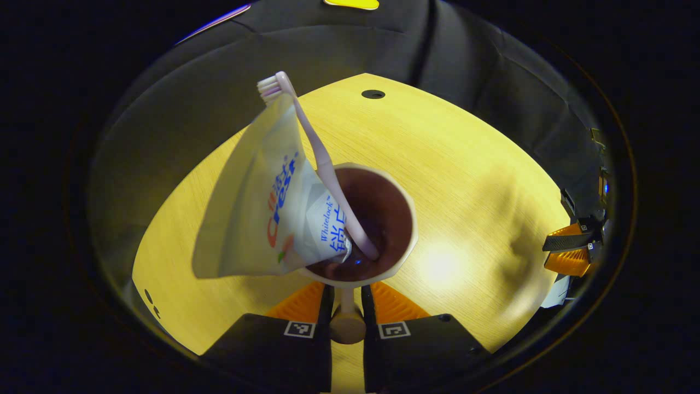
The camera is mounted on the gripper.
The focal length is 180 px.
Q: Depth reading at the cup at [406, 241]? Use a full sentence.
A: The image puts the cup at [406, 241] at a depth of 85 mm.
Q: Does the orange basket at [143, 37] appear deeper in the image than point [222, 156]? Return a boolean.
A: I can't tell, because I don't see any orange basket.
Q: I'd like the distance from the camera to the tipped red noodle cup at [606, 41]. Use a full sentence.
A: No tipped red noodle cup in view, so I can't say.
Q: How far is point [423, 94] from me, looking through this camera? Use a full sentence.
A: In camera coordinates, point [423, 94] has a depth of 344 mm.
